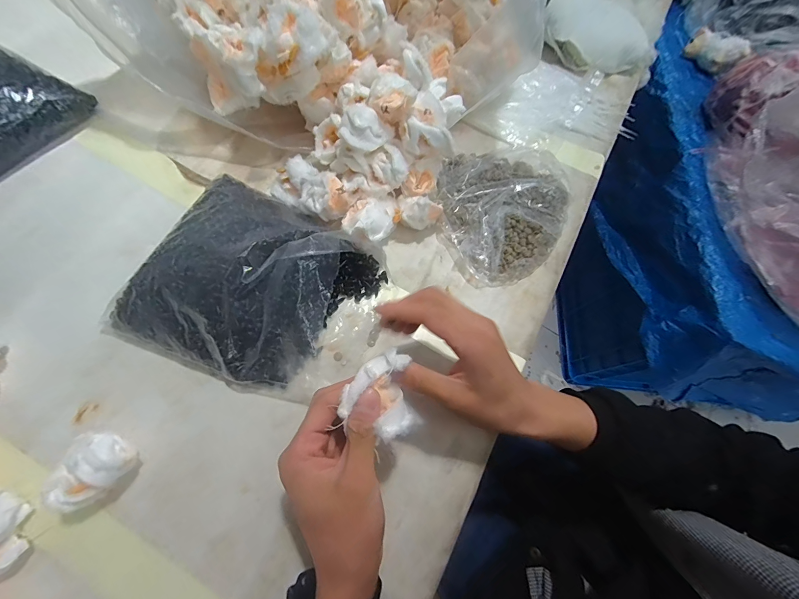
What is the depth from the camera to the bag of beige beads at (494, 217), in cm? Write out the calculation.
Edges: (502, 150), (502, 286)
True size across the view ≈ 16.3 cm
Apparent size = 286 - 150 = 136 px
Focal length ≈ 340 px
Depth = focal length * true size / apparent size = 340 * 16.3 / 136 = 40.8 cm
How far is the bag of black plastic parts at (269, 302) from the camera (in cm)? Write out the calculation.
Edges: (149, 254), (362, 361)
True size across the view ≈ 24.0 cm
Apparent size = sqrt((362 - 149)^2 + (361 - 254)^2) = 238 px
Depth = focal length * true size / apparent size = 340 * 24.0 / 238 = 34.3 cm
